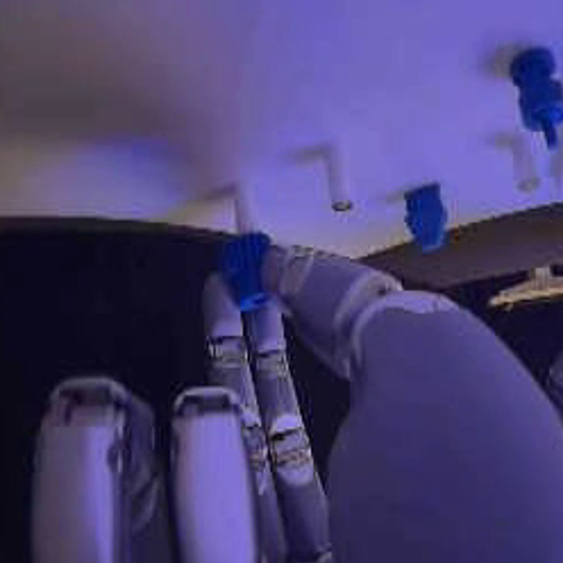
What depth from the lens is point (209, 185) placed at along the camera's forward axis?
12.2 cm

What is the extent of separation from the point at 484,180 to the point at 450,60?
9.1 centimetres

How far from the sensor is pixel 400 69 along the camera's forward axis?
0.245 feet

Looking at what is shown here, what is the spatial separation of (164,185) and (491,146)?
0.13 m

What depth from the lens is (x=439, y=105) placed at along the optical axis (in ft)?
0.29

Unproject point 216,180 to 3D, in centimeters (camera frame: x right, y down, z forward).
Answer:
(-2.5, -3.2, 12.0)

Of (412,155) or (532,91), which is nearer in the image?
(532,91)

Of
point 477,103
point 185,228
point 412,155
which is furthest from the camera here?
point 185,228

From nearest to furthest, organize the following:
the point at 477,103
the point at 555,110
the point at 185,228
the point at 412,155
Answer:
the point at 555,110
the point at 477,103
the point at 412,155
the point at 185,228

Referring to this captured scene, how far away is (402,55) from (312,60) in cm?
2.3

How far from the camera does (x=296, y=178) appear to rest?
12.9cm

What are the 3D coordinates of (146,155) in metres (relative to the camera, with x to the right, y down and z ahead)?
(-0.044, -0.034, 0.095)

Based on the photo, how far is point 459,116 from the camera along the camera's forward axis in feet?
0.30

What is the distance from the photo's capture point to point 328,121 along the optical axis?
3.78 inches

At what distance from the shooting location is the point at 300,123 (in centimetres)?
9.6

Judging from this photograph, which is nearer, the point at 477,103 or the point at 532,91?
the point at 532,91

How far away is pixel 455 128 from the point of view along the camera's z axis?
3.90 inches

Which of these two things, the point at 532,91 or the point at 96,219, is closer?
the point at 532,91

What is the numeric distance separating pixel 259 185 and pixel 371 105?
5.5cm

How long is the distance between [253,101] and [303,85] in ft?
0.05

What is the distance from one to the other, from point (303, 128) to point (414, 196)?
0.08 metres

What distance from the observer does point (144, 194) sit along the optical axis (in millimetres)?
117

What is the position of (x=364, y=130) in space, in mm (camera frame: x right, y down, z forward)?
(27, -43, 102)
